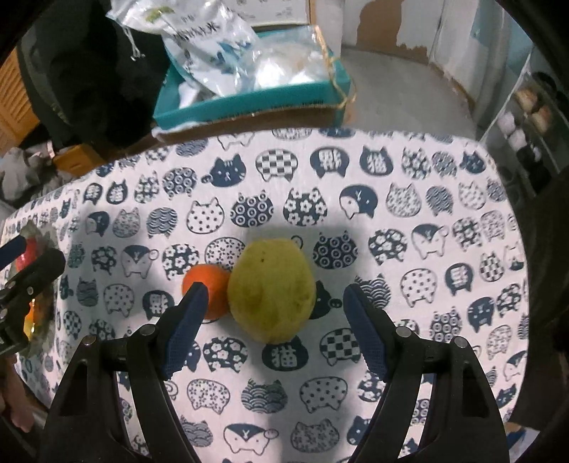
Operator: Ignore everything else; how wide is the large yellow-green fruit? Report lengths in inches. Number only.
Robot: 2.4
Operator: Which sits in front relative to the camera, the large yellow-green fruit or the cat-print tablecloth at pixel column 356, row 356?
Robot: large yellow-green fruit
